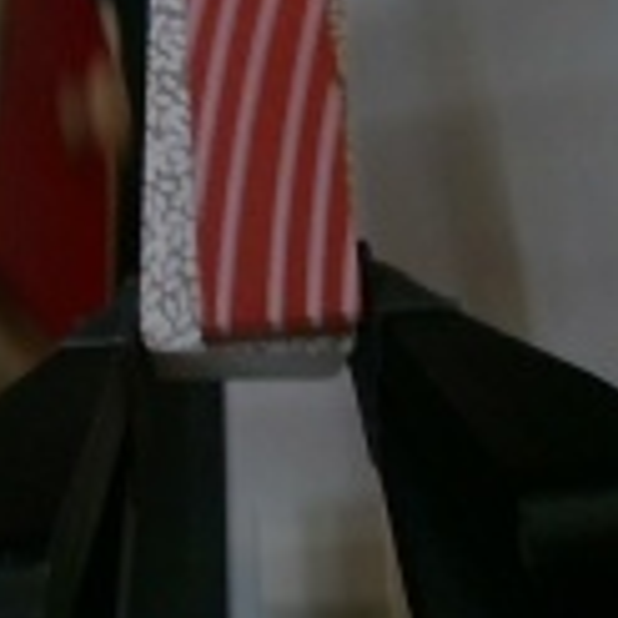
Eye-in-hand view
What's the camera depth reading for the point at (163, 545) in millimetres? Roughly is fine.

~261 millimeters

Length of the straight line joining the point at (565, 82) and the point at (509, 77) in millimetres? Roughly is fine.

~19 millimeters

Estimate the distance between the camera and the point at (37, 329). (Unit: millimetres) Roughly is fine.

~214 millimeters

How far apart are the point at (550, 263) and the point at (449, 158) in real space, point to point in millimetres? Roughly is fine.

~44 millimeters

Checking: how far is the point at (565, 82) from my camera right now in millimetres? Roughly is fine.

~290 millimeters

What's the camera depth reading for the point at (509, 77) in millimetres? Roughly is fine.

~293 millimeters

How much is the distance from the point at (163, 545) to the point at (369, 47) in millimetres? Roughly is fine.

~157 millimeters

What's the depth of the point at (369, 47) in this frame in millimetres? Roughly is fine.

~304 millimeters

